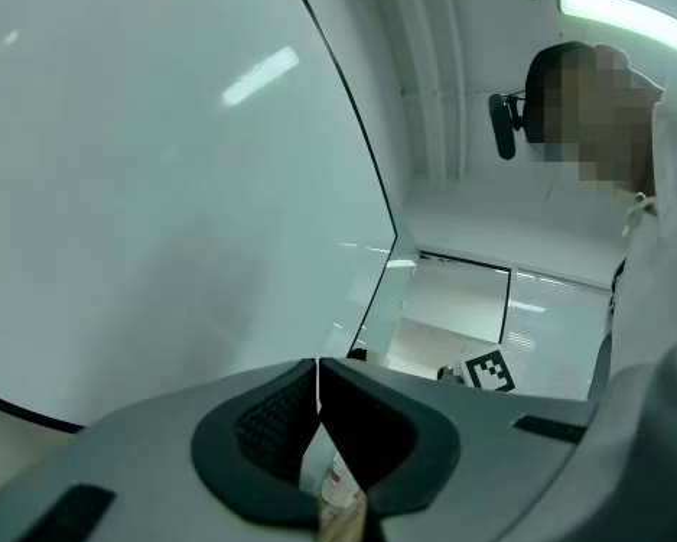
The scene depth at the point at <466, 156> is 224.4 cm.
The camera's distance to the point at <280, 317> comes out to 45.9 cm.
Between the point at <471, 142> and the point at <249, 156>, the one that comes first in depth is the point at <249, 156>.
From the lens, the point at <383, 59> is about 136.4 cm away.
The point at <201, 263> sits 28.1 cm from the camera.
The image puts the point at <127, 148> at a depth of 16.0 cm.
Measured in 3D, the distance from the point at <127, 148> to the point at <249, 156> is 18.1 cm.
